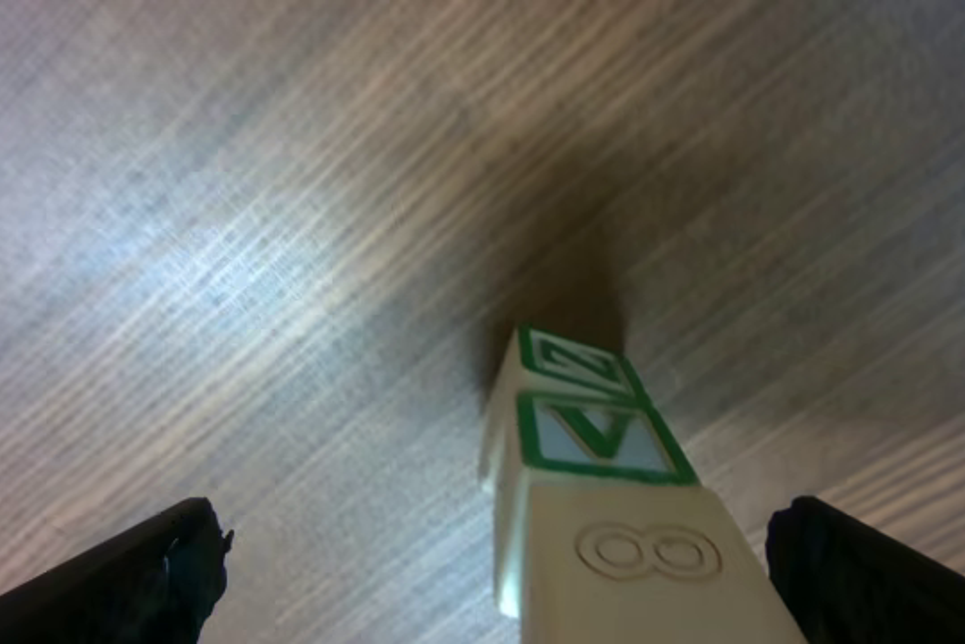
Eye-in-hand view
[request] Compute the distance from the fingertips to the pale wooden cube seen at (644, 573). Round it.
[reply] 3 cm.
